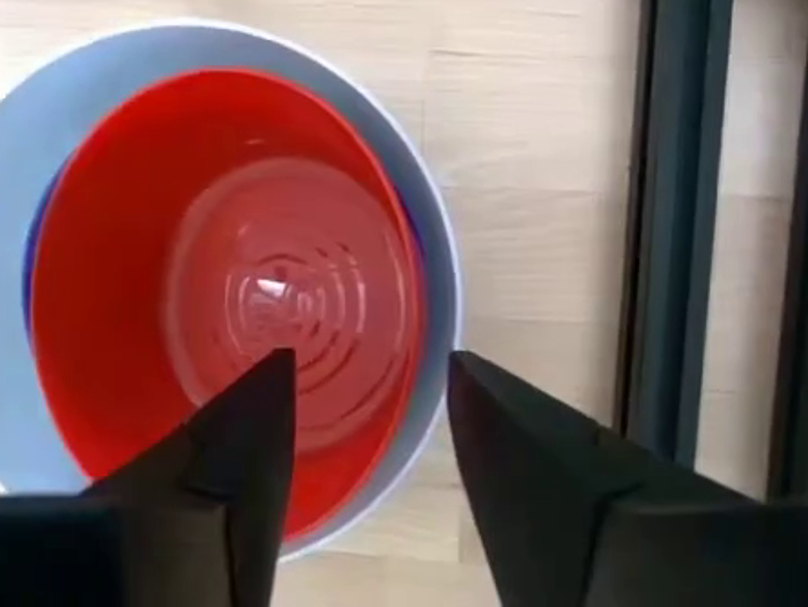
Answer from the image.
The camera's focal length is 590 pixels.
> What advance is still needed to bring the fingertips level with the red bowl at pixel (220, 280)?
Around 10.3 cm forward.
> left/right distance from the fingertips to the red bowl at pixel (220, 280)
Looks like 4.8 cm left.
